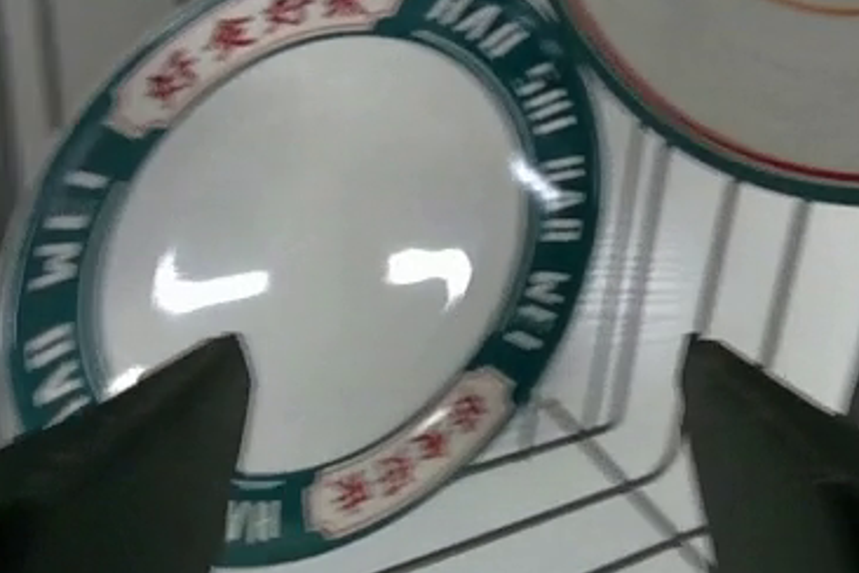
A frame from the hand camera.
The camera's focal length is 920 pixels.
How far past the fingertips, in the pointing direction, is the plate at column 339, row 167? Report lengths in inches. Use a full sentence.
The approach depth from the fingertips to the plate at column 339, row 167 is about 4.6 inches.
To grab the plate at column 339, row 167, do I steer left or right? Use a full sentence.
From the hand's current position, the plate at column 339, row 167 is to the left.
